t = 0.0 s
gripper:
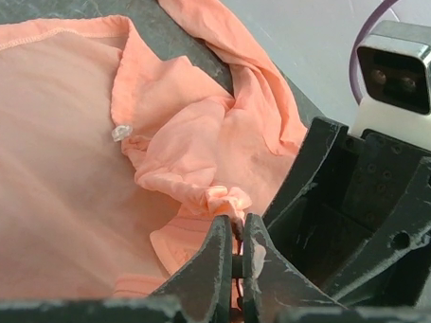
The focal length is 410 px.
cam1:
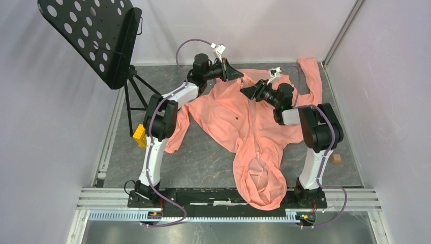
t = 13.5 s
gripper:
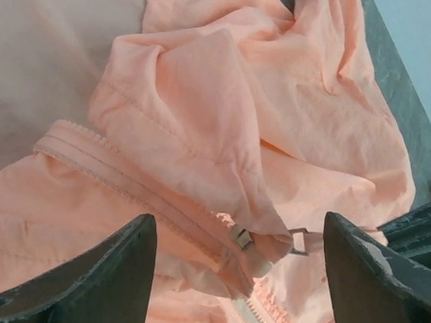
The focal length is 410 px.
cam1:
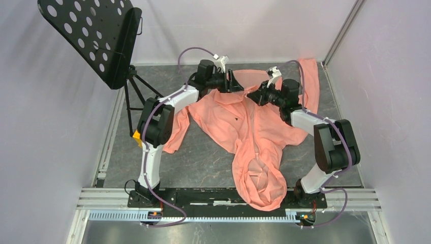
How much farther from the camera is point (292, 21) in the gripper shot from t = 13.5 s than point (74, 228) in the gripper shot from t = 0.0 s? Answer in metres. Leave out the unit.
0.074
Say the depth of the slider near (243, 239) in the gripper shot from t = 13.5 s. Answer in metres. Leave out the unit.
0.161
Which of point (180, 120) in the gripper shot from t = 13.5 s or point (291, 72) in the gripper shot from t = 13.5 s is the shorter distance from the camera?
point (180, 120) in the gripper shot from t = 13.5 s
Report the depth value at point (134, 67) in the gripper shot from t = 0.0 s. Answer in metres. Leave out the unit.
0.398
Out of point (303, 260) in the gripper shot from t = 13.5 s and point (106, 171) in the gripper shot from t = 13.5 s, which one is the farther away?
point (303, 260) in the gripper shot from t = 13.5 s
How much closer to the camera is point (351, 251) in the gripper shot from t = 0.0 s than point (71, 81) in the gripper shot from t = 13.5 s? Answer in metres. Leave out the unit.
0.041
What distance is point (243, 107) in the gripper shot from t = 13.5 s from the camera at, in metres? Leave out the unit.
0.183
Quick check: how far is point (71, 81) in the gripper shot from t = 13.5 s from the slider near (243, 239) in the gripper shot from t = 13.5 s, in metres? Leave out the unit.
0.150
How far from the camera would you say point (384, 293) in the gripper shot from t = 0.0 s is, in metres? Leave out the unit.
0.201
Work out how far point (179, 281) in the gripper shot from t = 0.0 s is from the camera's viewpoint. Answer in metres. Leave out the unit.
0.087
